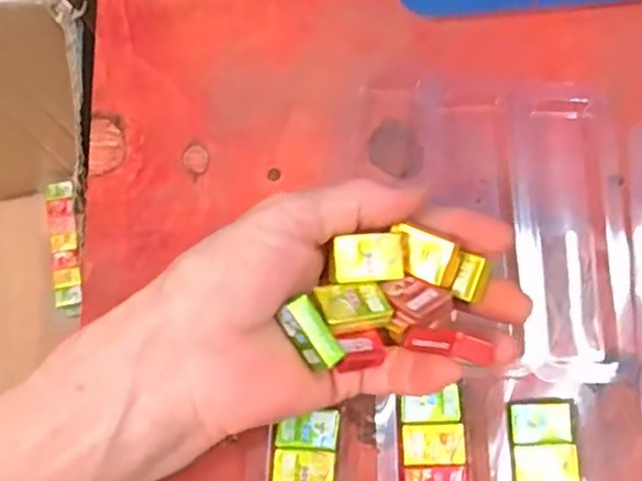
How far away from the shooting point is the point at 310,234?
22.2 cm

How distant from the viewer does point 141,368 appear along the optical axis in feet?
0.674

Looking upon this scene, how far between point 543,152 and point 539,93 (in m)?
0.031

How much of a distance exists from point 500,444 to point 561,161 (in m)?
0.133

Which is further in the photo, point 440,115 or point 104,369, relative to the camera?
point 440,115

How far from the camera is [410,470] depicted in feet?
0.902

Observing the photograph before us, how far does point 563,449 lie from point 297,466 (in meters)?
0.110

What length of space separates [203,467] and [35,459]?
0.293 ft

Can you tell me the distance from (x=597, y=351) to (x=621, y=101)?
0.408ft

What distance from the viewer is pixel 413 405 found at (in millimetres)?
279

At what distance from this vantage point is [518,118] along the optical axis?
12.41 inches

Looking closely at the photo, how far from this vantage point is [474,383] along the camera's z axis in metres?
0.280

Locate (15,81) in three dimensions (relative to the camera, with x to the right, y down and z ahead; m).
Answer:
(-0.250, -0.131, 0.564)

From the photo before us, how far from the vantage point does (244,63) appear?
335mm

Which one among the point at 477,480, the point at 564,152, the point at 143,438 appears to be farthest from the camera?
the point at 564,152

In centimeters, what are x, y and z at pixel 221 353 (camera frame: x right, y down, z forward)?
(-3.1, 3.5, 20.8)

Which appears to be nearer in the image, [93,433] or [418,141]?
[93,433]

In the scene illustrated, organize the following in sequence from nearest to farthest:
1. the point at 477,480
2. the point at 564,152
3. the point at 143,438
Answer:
1. the point at 143,438
2. the point at 477,480
3. the point at 564,152

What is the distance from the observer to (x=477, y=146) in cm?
31.3

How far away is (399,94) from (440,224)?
0.100 meters

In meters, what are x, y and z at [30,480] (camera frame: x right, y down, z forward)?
(-0.090, 0.074, 0.212)

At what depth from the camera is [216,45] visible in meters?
0.338

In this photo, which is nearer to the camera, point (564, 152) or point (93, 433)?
point (93, 433)
